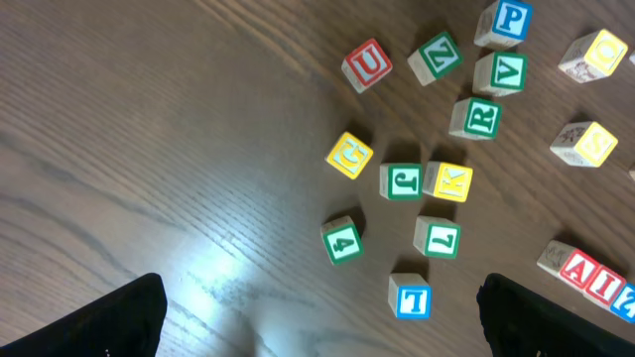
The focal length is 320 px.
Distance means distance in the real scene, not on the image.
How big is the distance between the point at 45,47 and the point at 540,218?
0.48 meters

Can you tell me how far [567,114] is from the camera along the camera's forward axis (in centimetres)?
30.6

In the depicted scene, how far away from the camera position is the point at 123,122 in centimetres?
28.9

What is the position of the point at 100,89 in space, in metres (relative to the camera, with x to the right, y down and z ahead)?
(-0.196, -0.080, 0.286)

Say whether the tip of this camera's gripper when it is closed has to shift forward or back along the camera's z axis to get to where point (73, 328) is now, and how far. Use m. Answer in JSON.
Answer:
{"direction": "back", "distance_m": 0.029}

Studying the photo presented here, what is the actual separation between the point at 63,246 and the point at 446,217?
0.36 m

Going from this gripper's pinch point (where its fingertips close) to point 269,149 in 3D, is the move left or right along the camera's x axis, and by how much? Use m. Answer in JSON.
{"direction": "left", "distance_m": 0.045}

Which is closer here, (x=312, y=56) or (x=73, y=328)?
(x=73, y=328)

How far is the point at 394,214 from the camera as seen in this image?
30.7 centimetres

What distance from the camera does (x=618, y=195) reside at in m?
0.32

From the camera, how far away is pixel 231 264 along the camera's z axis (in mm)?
304

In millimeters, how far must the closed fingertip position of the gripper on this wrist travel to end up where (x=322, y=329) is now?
246

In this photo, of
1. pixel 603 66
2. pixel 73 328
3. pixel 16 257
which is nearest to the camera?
pixel 73 328

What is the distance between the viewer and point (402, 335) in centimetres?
31.8

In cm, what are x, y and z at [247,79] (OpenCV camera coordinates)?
(-6.5, -9.0, 29.1)

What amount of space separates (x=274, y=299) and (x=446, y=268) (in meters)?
0.17

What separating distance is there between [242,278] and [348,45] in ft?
0.78

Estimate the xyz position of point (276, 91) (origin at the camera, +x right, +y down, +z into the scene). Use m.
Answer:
(-0.040, -0.080, 0.293)

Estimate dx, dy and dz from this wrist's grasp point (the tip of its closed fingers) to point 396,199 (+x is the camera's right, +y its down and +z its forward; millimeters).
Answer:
(66, -16, 181)

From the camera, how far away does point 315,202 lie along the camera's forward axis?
0.30 meters

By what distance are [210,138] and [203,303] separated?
0.516ft

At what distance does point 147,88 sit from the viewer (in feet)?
0.94

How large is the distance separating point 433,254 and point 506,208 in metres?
0.10

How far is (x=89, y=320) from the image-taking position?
7.0 cm

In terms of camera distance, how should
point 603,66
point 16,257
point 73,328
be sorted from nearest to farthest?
1. point 73,328
2. point 603,66
3. point 16,257

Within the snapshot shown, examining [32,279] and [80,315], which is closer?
[80,315]
